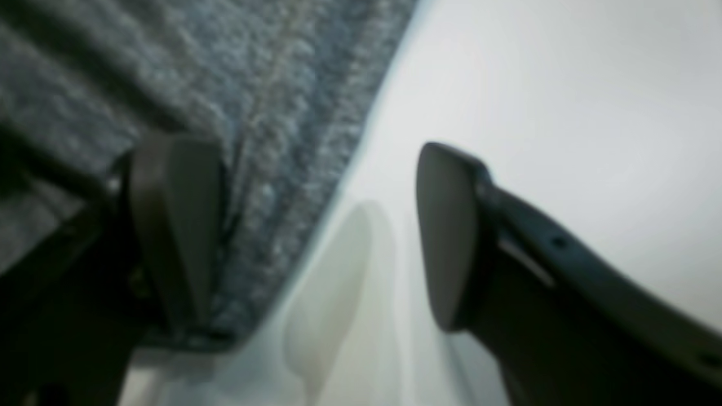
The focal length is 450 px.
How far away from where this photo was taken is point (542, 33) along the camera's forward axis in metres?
0.147

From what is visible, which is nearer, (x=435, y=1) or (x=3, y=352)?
(x=3, y=352)

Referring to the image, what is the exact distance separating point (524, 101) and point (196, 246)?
0.106m

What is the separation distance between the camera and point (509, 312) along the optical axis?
80 mm

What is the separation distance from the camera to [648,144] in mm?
152

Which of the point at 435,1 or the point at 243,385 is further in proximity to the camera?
the point at 435,1

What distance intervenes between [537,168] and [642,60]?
5.9cm

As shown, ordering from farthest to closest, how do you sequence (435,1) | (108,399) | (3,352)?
(435,1) > (108,399) > (3,352)

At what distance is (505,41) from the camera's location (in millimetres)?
143

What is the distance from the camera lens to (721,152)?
0.529 ft

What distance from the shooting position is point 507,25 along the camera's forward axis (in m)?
0.144

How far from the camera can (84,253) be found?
0.066 metres

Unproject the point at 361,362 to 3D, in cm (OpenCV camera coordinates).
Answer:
(0.0, 4.0, 11.1)

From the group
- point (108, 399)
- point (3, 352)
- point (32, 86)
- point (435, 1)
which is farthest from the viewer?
point (435, 1)

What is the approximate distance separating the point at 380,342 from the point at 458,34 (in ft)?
0.303

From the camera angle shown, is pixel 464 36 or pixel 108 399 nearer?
pixel 108 399

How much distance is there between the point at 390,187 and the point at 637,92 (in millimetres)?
93

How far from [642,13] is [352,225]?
5.04 inches

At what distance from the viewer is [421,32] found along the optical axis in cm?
13.5

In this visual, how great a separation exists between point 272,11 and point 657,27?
0.429 ft

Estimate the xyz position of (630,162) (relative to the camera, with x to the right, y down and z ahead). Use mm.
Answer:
(83, -13, 148)

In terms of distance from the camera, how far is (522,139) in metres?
0.138

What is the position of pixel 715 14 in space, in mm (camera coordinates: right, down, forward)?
(126, -68, 173)
